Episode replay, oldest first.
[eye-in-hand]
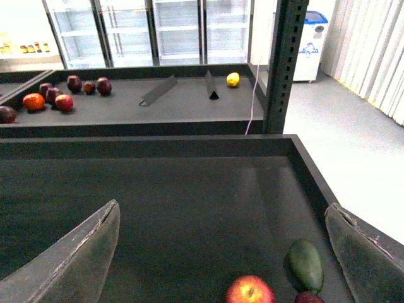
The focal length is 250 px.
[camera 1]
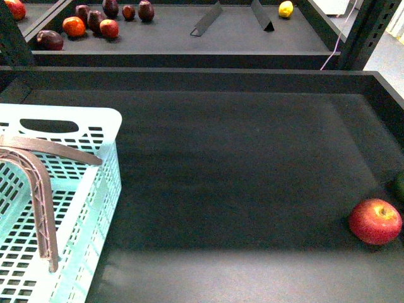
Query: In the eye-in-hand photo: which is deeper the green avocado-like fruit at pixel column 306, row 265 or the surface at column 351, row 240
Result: the green avocado-like fruit at pixel column 306, row 265
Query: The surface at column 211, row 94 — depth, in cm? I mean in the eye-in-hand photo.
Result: 120.2 centimetres
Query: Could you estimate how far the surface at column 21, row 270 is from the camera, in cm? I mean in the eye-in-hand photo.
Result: 6.2 centimetres
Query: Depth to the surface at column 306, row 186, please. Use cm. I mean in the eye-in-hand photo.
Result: 66.4 centimetres
